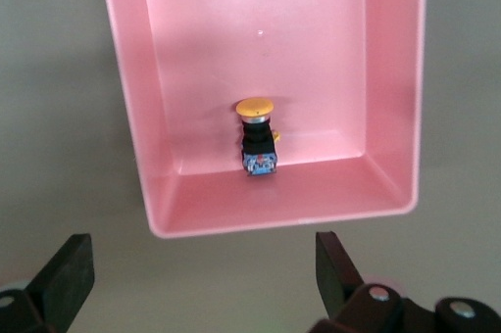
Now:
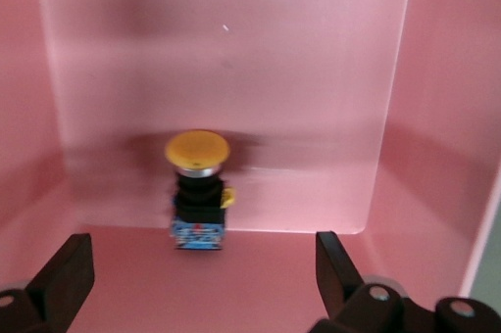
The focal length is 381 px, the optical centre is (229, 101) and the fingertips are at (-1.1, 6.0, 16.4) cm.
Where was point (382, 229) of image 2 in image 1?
[376, 151]
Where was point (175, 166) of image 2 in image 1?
[243, 116]
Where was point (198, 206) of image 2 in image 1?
[259, 143]
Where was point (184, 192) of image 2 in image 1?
[249, 135]
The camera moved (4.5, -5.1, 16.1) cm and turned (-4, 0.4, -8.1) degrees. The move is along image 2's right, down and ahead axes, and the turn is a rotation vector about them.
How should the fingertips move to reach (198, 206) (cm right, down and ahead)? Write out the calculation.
Same point in image 1: (259, 143)
Lens distortion: small
Without the rotation = (259, 143) rotated by (4, -0.4, 8.1) degrees = (252, 120)
Shift in y = 120 - 206 = -86 px
Pixels from centre = 120 - 101 = 19 px
Depth = (focal length · move down - pixels from centre · move ahead) / shift = (381 · (-5.1) - 19 · 16.1) / (-86) = (-1943.1 - 305.9) / (-86) = -2249 / (-86) = 26.2 cm
Right of the camera = (x - centre x) · depth / focal length = (198 - 229) · 26.2 / 381 = -2.1 cm
Down from the camera = (y - centre y) · depth / focal length = (206 - 101) · 26.2 / 381 = 7.2 cm
From the fingertips = (right, down, depth) - fingertips = (-2.1, 7.2, 26.2) - (-1.1, 6.0, 16.4) = (-1.0, 1.2, 9.8) cm
Is that point where the fingertips would close? no
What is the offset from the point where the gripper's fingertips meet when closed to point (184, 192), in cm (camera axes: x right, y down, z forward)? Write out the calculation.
Same point in image 1: (249, 135)
Lens distortion: small
Without the rotation = (249, 135) rotated by (4, -0.4, 8.1) degrees = (243, 111)
Shift in y = 111 - 192 = -81 px
Pixels from centre = 111 - 101 = 10 px
Depth = (focal length · move down - pixels from centre · move ahead) / shift = (381 · (-5.1) - 10 · 16.1) / (-81) = (-1943.1 - 161) / (-81) = -2104.1 / (-81) = 26.0 cm
Right of the camera = (x - centre x) · depth / focal length = (184 - 229) · 26.0 / 381 = -3.1 cm
Down from the camera = (y - centre y) · depth / focal length = (192 - 101) · 26.0 / 381 = 6.2 cm
From the fingertips = (right, down, depth) - fingertips = (-3.1, 6.2, 26.0) - (-1.1, 6.0, 16.4) = (-2.0, 0.2, 9.6) cm
Is that point where the fingertips would close? no
